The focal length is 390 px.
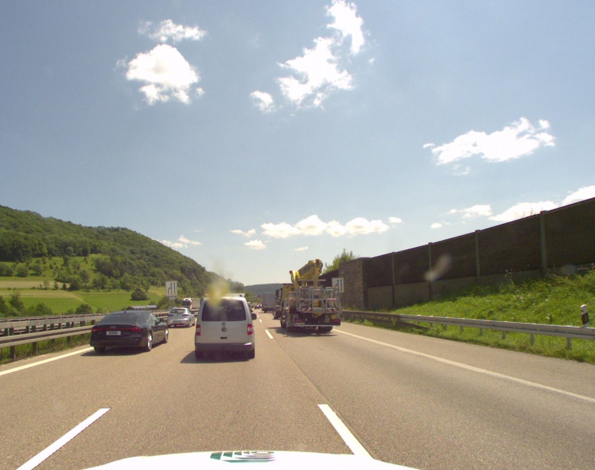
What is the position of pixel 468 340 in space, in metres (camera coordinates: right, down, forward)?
(6.28, 3.99, 15.55)

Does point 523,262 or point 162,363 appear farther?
point 523,262

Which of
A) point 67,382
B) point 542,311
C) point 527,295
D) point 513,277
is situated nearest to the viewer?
point 67,382

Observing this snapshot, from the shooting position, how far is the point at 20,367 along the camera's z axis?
29.2 ft

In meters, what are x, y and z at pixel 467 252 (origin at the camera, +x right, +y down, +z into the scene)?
(10.70, 1.30, 27.72)

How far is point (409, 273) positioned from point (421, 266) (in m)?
1.62

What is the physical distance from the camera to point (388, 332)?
20422 mm

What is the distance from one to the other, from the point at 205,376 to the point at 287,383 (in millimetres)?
1887

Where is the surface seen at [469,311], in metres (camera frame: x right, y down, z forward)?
(8.98, 4.22, 22.39)

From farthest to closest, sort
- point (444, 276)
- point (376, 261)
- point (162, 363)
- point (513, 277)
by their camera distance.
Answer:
1. point (376, 261)
2. point (444, 276)
3. point (513, 277)
4. point (162, 363)

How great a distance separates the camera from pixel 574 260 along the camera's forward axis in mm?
20214

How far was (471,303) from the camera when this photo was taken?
2354cm

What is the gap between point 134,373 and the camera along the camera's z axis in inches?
322

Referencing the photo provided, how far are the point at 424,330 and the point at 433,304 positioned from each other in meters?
8.42

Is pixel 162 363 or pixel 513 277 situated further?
pixel 513 277

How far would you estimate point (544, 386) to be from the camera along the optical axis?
24.0ft

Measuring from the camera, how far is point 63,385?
22.1 ft

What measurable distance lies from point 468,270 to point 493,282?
9.72 ft

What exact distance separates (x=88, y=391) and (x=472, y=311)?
2052cm

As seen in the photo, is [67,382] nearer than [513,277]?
Yes

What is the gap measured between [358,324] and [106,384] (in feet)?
77.8

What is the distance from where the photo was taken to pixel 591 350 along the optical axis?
10946mm

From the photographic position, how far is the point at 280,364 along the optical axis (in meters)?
9.80
